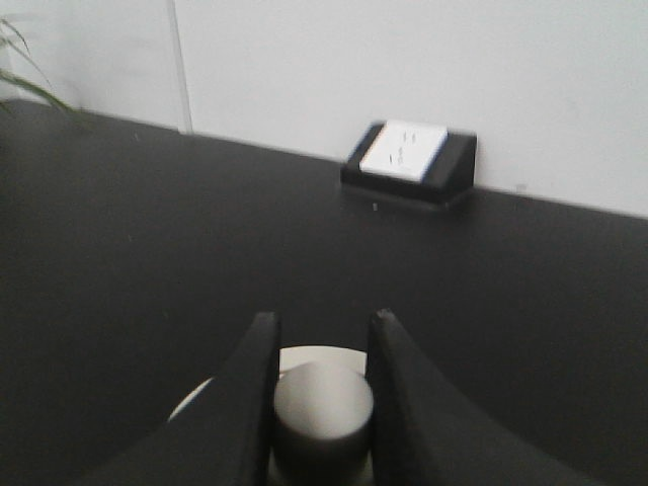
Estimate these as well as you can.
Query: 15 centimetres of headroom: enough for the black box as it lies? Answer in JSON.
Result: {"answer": true}
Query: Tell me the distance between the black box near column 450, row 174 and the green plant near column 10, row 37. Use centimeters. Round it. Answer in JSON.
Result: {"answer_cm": 121}
